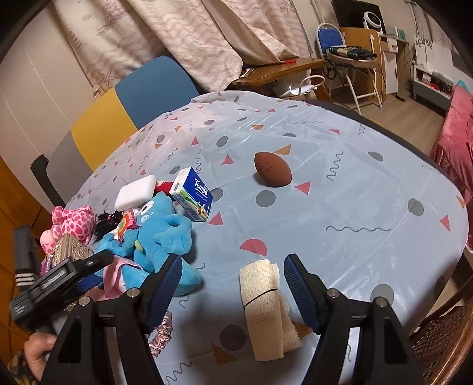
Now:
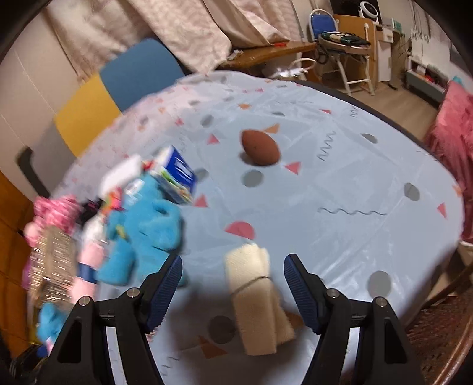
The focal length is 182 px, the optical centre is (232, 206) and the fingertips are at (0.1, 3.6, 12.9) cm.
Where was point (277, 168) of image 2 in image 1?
[288, 189]
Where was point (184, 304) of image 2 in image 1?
[198, 313]
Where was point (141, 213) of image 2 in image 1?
[154, 227]
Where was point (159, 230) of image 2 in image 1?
[172, 238]
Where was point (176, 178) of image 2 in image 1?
[194, 197]
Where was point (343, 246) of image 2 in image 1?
[349, 261]
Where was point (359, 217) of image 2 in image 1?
[364, 234]
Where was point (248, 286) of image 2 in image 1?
[259, 298]
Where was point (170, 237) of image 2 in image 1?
[183, 243]
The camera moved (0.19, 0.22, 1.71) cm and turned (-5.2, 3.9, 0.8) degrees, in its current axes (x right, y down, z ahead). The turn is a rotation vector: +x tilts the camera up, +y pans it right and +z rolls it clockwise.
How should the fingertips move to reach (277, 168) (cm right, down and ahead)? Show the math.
Match in image 1: (288, 189)
Lens distortion: small
Corrected for the turn = (288, 189) rotated by (5.2, -3.9, -0.8) degrees = (275, 172)
Shift in y = 172 - 168 = 4 px, too small to triangulate
Estimated depth: about 24.9 cm
Right of the camera: about 6.4 cm
Down from the camera: about -5.4 cm
Offset = (right, down, depth) - fingertips = (6.4, -5.4, 24.9) - (0.1, 3.6, 12.9) = (6.3, -9.0, 12.0) cm
Between the fingers? no
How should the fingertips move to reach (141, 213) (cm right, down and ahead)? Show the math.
Match in image 1: (154, 227)
Lens distortion: small
Corrected for the turn = (154, 227) rotated by (5.2, -3.9, -0.8) degrees = (140, 212)
Shift in x = 140 - 141 = -1 px, too small to triangulate
Estimated depth: about 21.4 cm
Right of the camera: about -11.8 cm
Down from the camera: about 0.8 cm
Offset = (right, down, depth) - fingertips = (-11.8, 0.8, 21.4) - (0.1, 3.6, 12.9) = (-11.9, -2.8, 8.5) cm
Between the fingers? no
